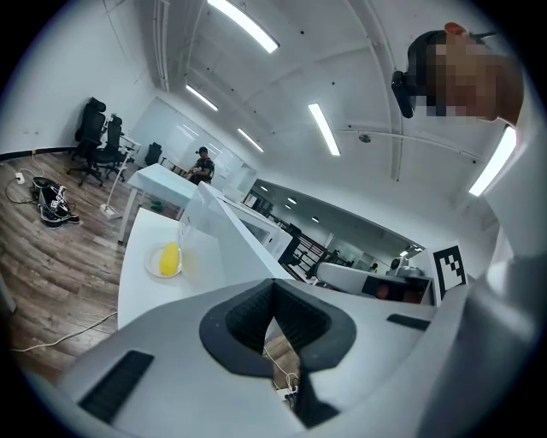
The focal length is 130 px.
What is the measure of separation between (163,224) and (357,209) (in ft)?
11.841

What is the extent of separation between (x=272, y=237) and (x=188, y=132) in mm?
5271

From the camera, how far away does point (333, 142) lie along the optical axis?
6.893ft

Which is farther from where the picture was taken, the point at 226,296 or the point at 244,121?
the point at 244,121

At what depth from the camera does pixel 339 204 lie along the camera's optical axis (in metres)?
3.251

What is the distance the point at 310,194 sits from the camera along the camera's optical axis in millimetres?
3924

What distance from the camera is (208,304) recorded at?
0.211 feet

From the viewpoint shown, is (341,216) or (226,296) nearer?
(226,296)

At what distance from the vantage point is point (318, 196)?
12.271 ft

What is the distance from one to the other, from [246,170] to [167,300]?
5.980 m

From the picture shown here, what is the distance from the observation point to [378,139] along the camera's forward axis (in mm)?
2076

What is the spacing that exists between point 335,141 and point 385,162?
1571 millimetres

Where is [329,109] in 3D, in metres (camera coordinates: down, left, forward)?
(-2.403, -1.268, 2.247)

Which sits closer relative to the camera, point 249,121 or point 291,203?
point 249,121

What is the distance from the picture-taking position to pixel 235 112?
4.038m

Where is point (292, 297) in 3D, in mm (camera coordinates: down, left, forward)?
(56, -14, 80)

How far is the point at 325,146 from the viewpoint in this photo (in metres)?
3.433

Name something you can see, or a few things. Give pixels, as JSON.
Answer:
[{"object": "door", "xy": [226, 232]}]
